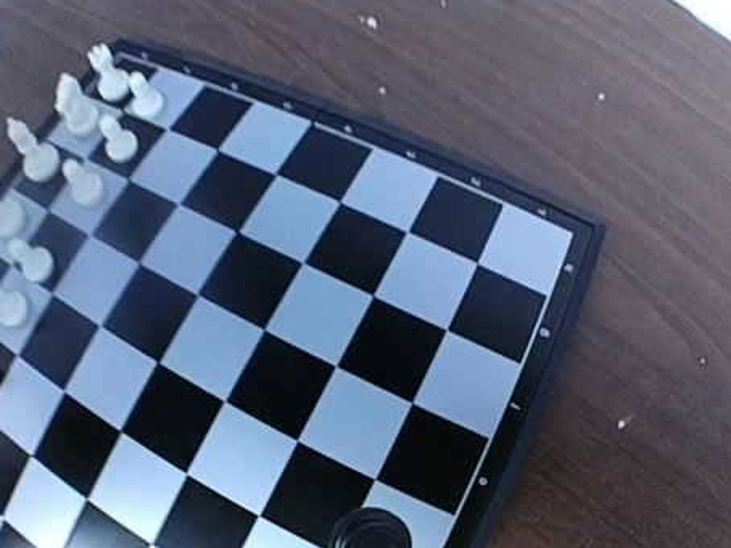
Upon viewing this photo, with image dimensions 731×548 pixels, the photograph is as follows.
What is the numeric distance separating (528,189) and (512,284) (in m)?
0.047

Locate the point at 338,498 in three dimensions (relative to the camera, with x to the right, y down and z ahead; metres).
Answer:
(-0.010, 0.080, 0.185)

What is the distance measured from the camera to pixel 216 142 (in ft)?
0.803

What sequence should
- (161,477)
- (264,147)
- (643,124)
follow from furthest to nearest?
(643,124), (264,147), (161,477)

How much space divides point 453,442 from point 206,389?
0.312 ft

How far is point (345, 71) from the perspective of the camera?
0.282 m

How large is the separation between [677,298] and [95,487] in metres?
0.268

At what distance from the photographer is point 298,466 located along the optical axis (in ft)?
0.622

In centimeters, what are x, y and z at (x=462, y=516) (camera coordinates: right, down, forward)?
(3.4, 8.7, 18.2)

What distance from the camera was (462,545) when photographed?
178 millimetres

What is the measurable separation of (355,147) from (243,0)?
0.490 feet

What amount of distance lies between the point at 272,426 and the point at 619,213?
0.188m

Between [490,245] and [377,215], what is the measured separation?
0.160ft

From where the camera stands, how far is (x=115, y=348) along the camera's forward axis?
20.7cm

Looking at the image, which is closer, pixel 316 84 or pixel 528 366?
pixel 528 366

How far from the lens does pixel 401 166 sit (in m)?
0.238

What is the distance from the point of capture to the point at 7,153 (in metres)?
0.268

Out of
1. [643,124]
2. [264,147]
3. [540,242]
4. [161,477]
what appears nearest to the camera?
[161,477]

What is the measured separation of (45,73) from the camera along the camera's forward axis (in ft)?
0.955

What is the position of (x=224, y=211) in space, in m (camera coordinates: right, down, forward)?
(-0.061, -0.027, 0.230)

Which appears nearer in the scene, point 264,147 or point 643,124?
point 264,147

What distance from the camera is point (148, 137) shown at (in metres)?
0.247

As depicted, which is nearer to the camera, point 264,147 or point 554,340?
point 554,340
